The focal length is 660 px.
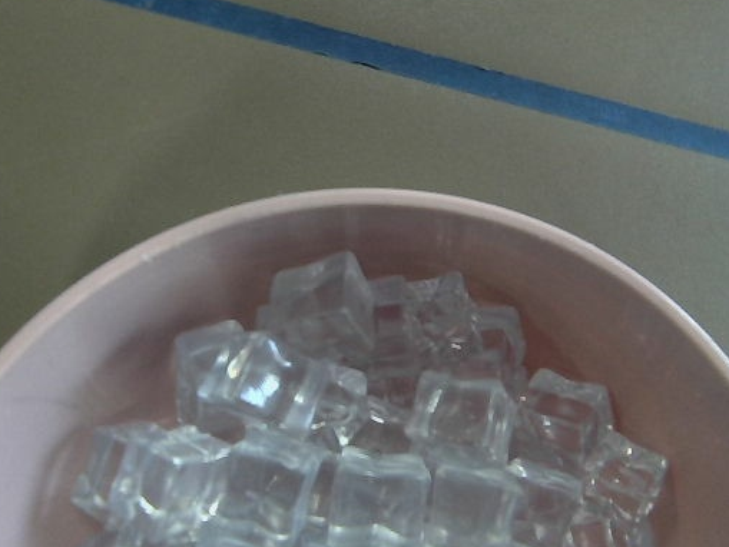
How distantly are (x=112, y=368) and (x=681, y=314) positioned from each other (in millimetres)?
140

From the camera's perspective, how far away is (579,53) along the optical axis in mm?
238

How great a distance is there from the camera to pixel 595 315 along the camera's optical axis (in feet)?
0.54

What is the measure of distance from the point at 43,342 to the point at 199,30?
13.7cm

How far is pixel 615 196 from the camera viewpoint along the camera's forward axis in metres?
0.24

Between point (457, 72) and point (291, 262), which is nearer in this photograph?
point (291, 262)

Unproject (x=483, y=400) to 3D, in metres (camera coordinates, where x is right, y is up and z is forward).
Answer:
(0.034, -0.036, 0.186)

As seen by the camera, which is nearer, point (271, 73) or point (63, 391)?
point (63, 391)

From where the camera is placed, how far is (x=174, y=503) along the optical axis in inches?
6.85

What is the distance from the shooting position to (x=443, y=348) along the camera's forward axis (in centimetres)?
19.0

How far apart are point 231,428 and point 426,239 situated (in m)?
0.07

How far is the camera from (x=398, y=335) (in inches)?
7.47

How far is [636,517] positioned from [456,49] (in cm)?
16.4

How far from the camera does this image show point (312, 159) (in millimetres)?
234

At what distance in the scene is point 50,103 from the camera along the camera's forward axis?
0.23m

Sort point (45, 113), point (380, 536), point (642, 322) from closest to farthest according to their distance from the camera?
point (642, 322), point (380, 536), point (45, 113)

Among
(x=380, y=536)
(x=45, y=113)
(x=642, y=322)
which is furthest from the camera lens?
(x=45, y=113)

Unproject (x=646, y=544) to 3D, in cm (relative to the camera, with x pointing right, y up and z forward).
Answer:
(8.1, -7.8, 18.7)

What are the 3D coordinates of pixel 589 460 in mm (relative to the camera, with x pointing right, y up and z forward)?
(64, -54, 187)

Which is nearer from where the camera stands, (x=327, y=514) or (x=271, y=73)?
(x=327, y=514)

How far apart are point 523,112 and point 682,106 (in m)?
0.06

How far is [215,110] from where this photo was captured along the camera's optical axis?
0.23 meters

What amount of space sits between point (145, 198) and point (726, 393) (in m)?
0.19
